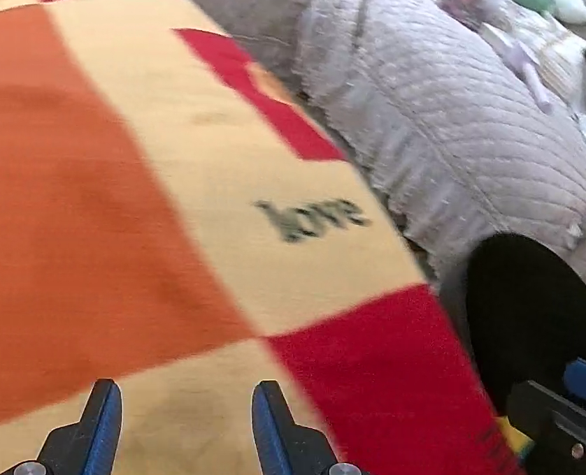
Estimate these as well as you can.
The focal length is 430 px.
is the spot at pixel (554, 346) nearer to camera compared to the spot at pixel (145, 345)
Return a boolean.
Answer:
false
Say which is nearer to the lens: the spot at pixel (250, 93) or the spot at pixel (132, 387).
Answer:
the spot at pixel (132, 387)
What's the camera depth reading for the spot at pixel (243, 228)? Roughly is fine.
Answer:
19 centimeters
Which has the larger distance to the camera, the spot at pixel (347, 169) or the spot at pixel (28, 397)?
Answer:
the spot at pixel (347, 169)
